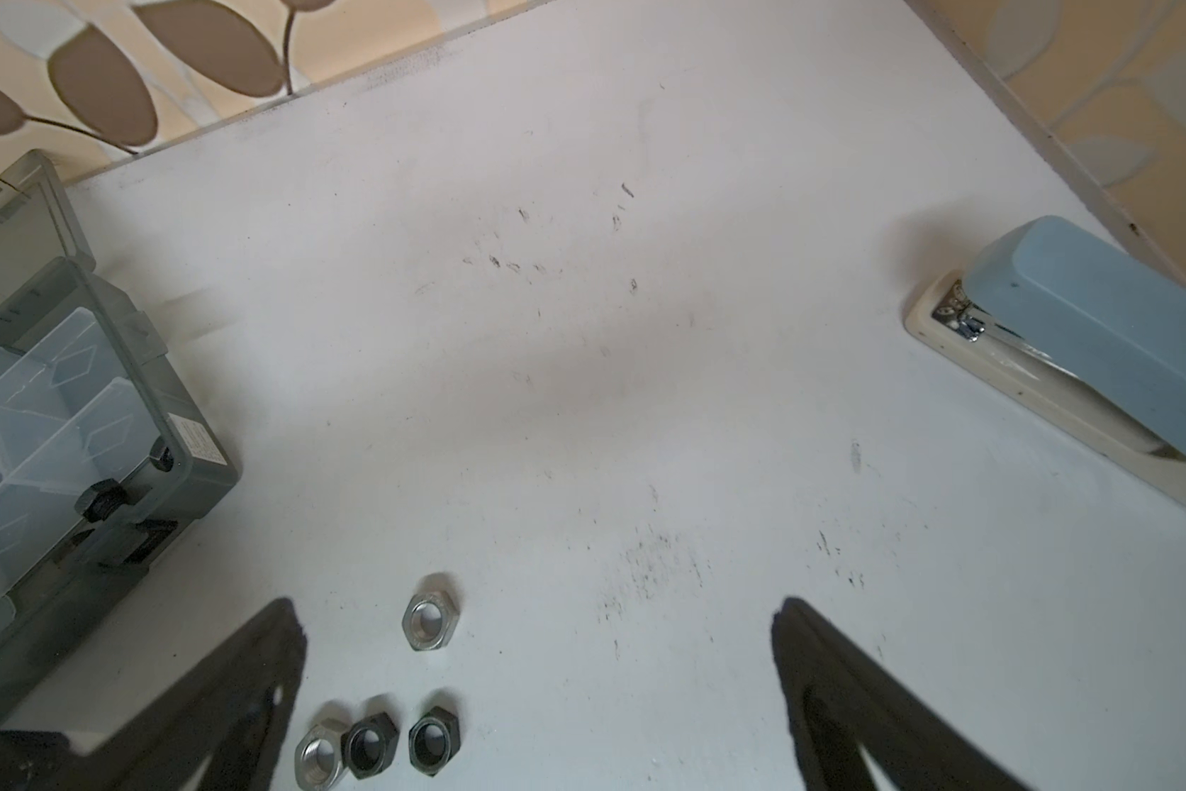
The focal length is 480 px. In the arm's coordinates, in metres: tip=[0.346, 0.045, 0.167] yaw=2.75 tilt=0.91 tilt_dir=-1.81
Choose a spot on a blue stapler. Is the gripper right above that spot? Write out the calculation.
Blue stapler: at (1077, 338)
Going straight down, the gripper lands at: (594, 608)
Offset right in the picture: about 0.201 m
Offset up in the picture: about 0.094 m
Picture right, in the arm's axes = (cos(yaw), sin(yaw)) = (cos(2.75), sin(2.75)) = (-0.924, 0.382)
Picture up, in the arm's axes = (-sin(yaw), cos(yaw)) = (-0.382, -0.924)
Move = offset right * picture right + offset up * picture up = 0.201 * (-0.924, 0.382) + 0.094 * (-0.382, -0.924) = (-0.222, -0.010) m
New position = tip + move = (0.346, 0.045) + (-0.222, -0.010) = (0.124, 0.035) m
Length of the move = sqrt((-0.222)^2 + (-0.010)^2) = 0.222 m
Lined up (within 0.02 m)? 0.222 >= 0.02, so no
